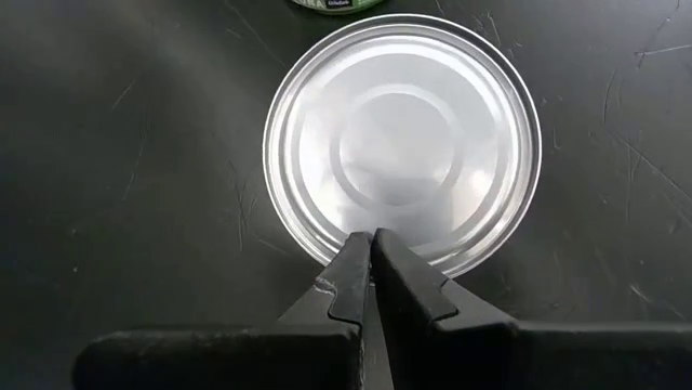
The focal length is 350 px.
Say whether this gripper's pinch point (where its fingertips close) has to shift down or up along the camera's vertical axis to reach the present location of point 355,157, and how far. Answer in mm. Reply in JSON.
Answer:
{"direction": "up", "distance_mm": 31}

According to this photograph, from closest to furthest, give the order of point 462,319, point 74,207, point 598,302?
point 462,319
point 598,302
point 74,207

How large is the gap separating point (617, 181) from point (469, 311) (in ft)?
0.42

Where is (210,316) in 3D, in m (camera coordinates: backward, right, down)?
(-0.155, -0.059, 0.055)

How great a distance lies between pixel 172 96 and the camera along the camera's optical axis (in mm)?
164

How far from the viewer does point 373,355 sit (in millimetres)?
146

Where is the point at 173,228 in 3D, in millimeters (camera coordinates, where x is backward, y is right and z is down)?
(-159, -78, 16)

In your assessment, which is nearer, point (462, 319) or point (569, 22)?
point (462, 319)

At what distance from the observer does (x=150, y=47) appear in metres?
0.17

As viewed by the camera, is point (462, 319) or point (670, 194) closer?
point (462, 319)

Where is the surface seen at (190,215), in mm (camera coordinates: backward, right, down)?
(-159, -70, 10)

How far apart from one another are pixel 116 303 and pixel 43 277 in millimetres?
38

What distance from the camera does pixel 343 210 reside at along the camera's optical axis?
12.8cm

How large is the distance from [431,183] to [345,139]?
3.5 cm

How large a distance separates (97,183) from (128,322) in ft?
0.21

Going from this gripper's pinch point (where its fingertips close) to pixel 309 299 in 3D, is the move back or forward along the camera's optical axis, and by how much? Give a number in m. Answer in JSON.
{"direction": "back", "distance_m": 0.042}

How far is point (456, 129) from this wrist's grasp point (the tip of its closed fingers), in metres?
0.05

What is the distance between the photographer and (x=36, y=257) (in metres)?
0.16

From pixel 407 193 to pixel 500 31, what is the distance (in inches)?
3.47

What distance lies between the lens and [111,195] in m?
0.16

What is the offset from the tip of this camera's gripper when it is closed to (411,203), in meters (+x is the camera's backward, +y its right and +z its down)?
(-0.016, 0.013, -0.015)

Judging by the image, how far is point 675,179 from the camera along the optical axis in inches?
5.66

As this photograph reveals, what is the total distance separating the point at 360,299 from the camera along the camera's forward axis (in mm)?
67

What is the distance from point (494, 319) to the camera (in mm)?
59

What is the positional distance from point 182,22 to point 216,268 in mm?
117

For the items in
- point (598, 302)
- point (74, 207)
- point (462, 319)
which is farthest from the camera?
point (74, 207)

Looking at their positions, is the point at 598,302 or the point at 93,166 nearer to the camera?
the point at 598,302
